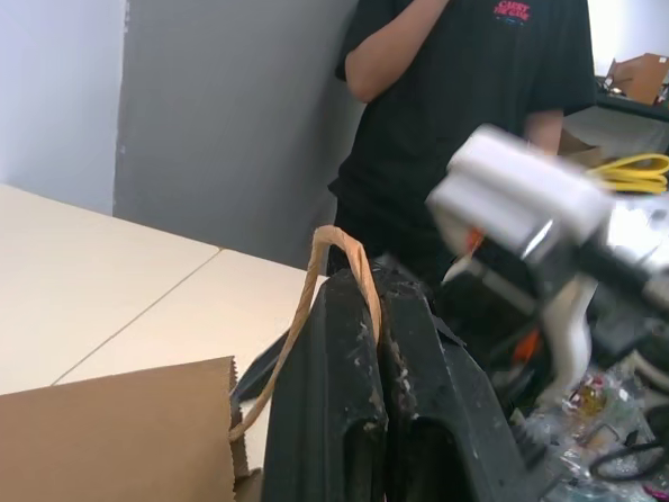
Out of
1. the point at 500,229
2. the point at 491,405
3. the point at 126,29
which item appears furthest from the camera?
the point at 126,29

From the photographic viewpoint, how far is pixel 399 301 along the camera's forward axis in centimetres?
7.5

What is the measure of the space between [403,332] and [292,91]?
88.0 centimetres

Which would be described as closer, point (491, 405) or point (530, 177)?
point (491, 405)

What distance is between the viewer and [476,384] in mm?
65

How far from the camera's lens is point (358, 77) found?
0.878 metres

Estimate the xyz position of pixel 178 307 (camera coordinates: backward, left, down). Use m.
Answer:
(-0.484, 0.171, 0.063)

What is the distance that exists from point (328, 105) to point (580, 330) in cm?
81.8

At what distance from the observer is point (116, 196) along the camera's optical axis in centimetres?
90.1

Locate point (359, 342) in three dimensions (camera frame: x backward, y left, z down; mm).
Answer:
(-66, -4, 14)

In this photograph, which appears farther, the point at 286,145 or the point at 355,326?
the point at 286,145

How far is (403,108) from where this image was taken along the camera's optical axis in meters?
0.882

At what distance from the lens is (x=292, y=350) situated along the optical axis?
68mm

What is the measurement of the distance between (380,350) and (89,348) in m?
0.400

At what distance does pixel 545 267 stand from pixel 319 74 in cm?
83.4

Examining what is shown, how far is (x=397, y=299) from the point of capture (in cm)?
7.6

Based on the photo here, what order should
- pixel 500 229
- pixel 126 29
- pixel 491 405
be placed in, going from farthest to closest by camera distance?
pixel 126 29
pixel 500 229
pixel 491 405

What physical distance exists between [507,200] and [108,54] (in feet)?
2.818

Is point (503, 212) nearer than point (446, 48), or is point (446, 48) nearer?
point (503, 212)

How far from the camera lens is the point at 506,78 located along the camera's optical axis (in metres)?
0.841

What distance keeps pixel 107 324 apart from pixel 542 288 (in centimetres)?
41.3

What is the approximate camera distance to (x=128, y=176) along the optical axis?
88.8cm

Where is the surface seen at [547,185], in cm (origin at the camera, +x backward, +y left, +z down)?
(-12.4, -6.0, -1.9)
